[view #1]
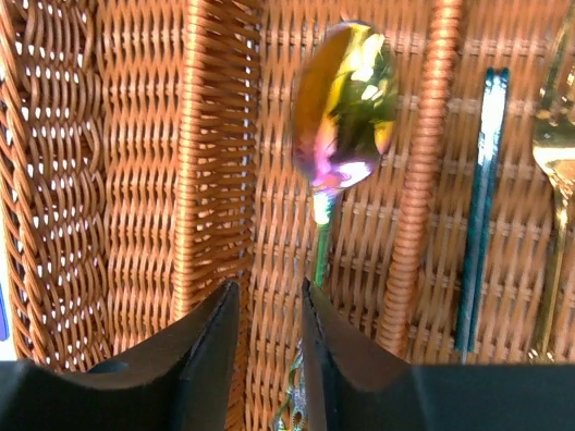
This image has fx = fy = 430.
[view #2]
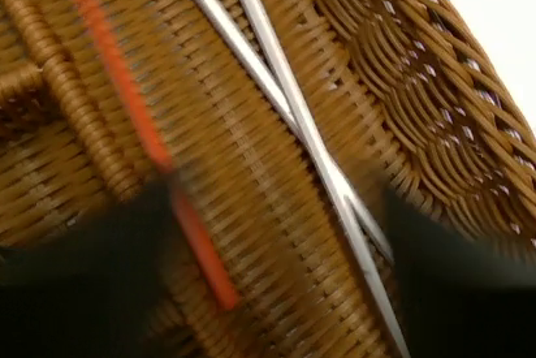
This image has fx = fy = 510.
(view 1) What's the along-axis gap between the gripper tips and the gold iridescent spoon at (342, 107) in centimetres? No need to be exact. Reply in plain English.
About 6 cm.
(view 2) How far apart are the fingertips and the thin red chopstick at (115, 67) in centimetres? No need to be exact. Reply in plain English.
It measures 10 cm.
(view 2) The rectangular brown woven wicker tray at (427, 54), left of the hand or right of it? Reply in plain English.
For the rectangular brown woven wicker tray at (427, 54), it's right.
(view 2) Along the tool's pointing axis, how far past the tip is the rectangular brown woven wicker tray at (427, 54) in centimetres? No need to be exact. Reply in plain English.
6 cm more.
